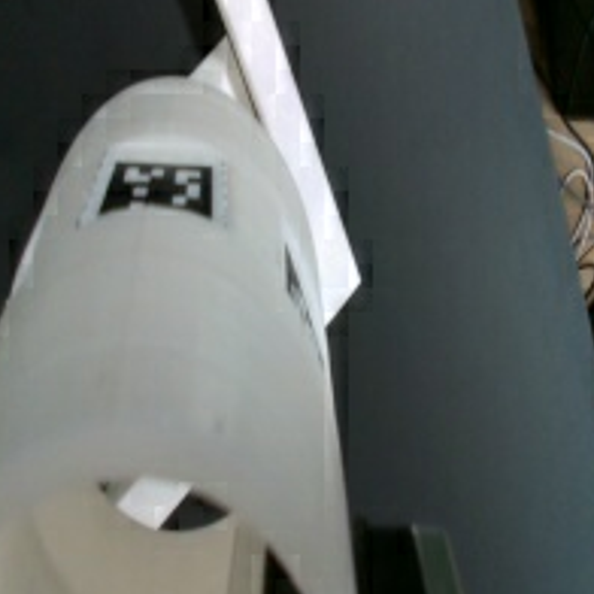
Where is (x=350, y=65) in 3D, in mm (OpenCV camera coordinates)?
(33, -81, 297)

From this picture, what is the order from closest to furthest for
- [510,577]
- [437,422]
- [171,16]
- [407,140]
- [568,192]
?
[171,16] → [407,140] → [437,422] → [510,577] → [568,192]

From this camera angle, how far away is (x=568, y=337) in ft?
1.150

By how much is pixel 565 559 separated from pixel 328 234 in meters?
0.256

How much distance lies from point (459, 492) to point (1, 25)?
0.332 metres

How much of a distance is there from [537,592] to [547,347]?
0.369ft

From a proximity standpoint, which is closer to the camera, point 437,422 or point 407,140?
point 407,140

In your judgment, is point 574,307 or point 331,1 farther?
point 574,307

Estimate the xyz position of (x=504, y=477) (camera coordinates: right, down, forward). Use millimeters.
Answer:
(154, 75, 354)

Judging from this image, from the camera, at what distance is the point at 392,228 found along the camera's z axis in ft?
1.031

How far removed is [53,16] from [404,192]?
0.214 metres

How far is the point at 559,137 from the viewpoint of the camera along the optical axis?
39.89 inches

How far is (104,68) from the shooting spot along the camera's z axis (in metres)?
0.271

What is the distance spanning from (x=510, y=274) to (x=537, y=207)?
3.2 centimetres

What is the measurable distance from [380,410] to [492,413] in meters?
0.086

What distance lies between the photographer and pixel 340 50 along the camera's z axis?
0.295m

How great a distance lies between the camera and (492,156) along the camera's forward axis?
322 mm

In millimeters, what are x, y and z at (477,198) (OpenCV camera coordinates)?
(122, -38, 323)

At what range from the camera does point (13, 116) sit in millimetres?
265

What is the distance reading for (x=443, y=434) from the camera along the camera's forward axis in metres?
0.339

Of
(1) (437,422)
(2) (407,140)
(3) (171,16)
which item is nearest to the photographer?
(3) (171,16)

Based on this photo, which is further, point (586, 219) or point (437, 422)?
point (586, 219)

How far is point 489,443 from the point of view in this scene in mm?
348
